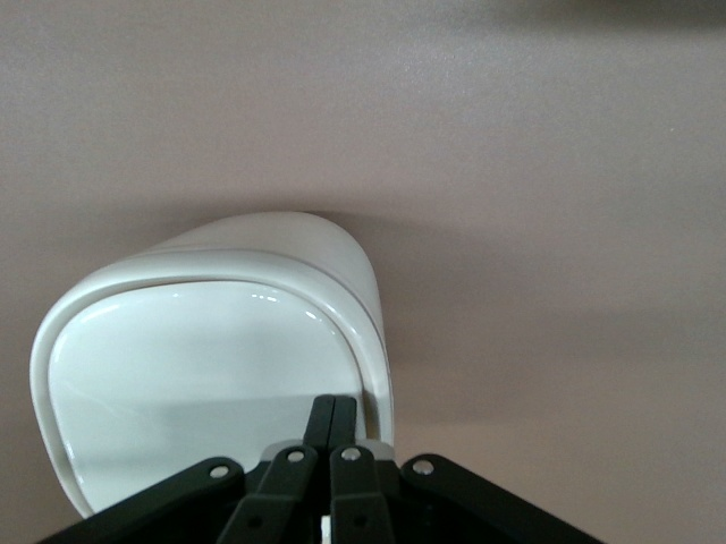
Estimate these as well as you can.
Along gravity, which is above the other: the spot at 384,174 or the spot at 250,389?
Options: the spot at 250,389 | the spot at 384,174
the spot at 250,389

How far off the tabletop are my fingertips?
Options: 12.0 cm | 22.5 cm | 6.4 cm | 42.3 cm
12.0 cm

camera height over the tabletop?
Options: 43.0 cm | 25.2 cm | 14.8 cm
25.2 cm

